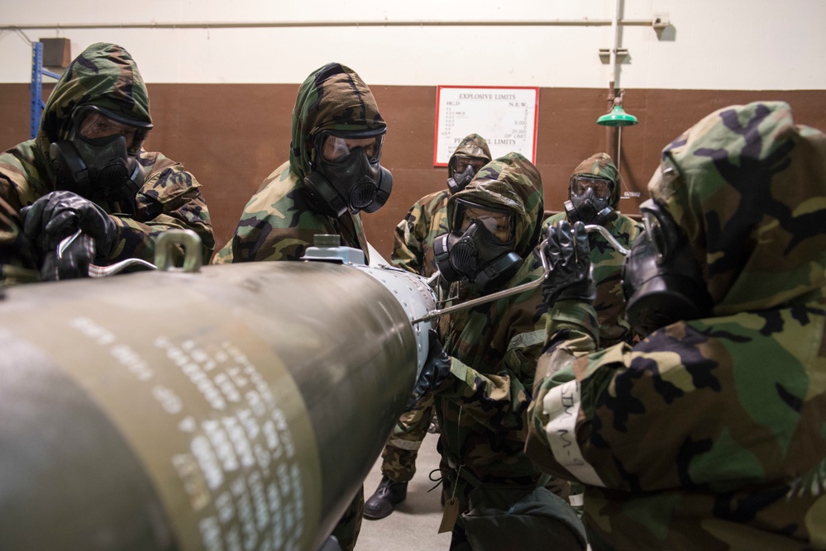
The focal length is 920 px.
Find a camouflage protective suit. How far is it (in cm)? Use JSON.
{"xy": [494, 348], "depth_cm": 234.7}
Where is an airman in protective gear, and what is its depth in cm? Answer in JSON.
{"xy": [421, 263], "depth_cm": 419.0}
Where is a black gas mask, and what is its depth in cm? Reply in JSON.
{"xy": [662, 275], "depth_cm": 166.2}
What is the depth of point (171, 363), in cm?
121.8
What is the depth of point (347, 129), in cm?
227.8
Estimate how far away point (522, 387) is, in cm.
220.4
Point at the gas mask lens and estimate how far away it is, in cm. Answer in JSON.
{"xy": [108, 128], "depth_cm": 225.5}
